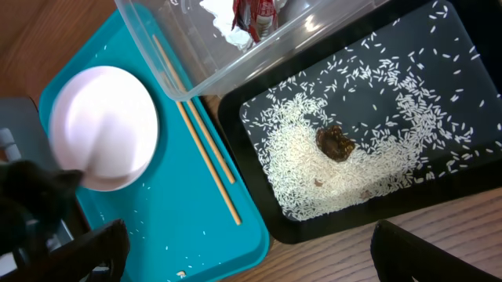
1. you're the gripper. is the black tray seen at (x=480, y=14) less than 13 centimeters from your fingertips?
no
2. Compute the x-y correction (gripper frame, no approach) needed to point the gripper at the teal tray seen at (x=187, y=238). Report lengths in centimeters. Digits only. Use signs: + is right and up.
[-9.5, -22.3]
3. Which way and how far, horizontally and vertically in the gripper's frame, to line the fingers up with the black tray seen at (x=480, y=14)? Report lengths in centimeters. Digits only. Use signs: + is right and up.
[20.8, 8.0]
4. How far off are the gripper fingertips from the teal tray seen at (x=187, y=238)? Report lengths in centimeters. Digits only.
32.3
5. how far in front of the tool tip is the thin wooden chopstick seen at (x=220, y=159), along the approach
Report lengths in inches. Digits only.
9.0
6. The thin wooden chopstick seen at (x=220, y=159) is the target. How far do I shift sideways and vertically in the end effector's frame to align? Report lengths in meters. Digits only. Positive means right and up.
[-0.039, -0.095]
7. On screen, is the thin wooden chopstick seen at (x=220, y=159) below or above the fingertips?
above
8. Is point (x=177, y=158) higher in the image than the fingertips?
yes
